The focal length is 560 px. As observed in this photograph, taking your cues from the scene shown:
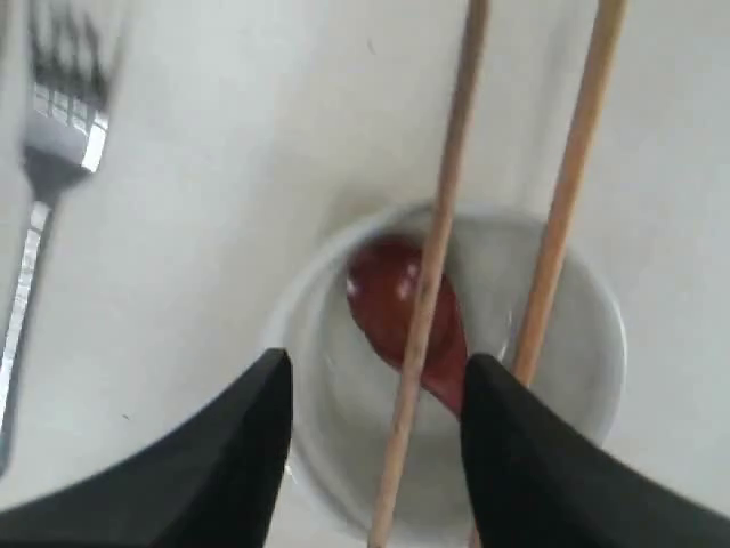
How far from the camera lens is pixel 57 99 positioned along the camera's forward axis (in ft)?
0.663

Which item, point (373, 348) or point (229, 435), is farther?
point (373, 348)

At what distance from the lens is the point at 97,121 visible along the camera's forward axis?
0.676ft

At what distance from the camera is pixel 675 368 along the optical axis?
262 millimetres

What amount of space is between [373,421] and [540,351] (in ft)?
0.264

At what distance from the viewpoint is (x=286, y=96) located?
0.682ft

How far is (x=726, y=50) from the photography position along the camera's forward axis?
21.5 cm

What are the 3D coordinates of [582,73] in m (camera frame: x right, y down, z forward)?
(0.082, -0.067, 0.214)

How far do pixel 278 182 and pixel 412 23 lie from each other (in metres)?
0.076

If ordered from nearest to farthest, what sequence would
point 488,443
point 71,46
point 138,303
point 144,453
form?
1. point 144,453
2. point 488,443
3. point 71,46
4. point 138,303

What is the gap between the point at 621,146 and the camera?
22.5 centimetres

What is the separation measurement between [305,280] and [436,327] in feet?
0.193

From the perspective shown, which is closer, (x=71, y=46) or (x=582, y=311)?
(x=71, y=46)

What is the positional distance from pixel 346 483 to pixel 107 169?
0.161 m

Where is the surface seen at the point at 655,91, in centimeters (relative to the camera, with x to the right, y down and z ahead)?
(11.2, -6.1, 21.8)

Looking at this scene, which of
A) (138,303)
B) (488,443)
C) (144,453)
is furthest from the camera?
(138,303)

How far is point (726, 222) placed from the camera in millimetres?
240

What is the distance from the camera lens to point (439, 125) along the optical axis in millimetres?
216

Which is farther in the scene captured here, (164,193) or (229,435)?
(164,193)

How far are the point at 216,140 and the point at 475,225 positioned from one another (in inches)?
4.23

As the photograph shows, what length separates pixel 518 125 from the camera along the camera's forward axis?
0.218m

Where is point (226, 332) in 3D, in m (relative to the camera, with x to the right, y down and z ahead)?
(-0.058, 0.034, 0.238)

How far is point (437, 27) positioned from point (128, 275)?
6.01 inches
